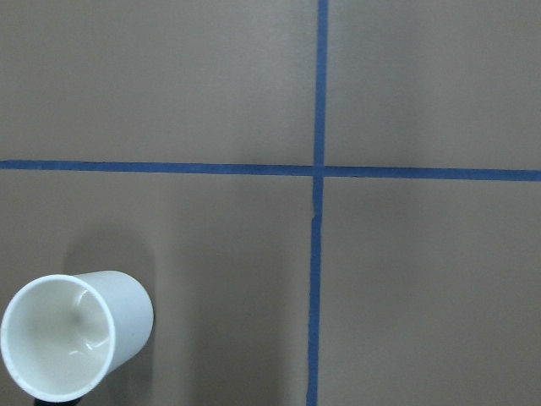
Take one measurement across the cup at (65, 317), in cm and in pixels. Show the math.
Actual span ≈ 9.4 cm
Opposite edges: (35, 280), (109, 371)
Span in pixels = √((109 - 35)² + (371 - 280)²) = 117 px
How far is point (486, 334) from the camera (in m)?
0.35
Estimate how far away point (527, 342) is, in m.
0.34
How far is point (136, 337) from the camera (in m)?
0.34
